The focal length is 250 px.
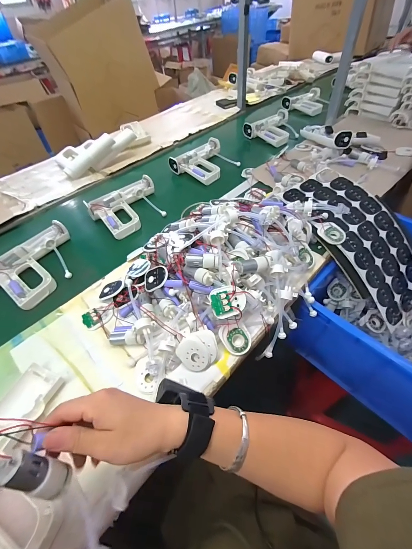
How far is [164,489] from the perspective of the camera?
0.450 m

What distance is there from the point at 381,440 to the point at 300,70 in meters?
1.800

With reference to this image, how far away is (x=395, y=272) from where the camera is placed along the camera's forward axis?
582mm

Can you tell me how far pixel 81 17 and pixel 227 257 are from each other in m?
1.915

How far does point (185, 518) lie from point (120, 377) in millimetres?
256

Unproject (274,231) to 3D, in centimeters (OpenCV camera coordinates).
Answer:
(15.5, -9.7, 57.0)

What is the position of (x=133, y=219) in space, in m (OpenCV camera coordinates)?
(-0.200, -0.154, 0.699)

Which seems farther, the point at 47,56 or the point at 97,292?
the point at 47,56

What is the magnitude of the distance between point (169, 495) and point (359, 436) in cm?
69.1

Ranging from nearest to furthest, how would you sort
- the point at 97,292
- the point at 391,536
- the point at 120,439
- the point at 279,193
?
1. the point at 391,536
2. the point at 120,439
3. the point at 97,292
4. the point at 279,193

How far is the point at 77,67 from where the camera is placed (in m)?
1.535

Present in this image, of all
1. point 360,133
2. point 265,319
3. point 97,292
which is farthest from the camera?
point 360,133

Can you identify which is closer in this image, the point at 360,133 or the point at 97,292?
the point at 97,292

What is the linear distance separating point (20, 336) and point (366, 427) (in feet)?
3.323

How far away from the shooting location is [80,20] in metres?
1.468

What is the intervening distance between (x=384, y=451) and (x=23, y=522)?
928 millimetres

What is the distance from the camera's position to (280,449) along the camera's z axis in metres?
0.263

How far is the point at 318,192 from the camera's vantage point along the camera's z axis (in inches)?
25.46

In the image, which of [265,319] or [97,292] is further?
[97,292]

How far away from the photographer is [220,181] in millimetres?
857

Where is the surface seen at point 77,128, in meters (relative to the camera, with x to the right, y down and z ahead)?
(-1.019, -1.159, 2.007)

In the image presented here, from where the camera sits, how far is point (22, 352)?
46.3 centimetres

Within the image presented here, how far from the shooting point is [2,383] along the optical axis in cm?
43.0
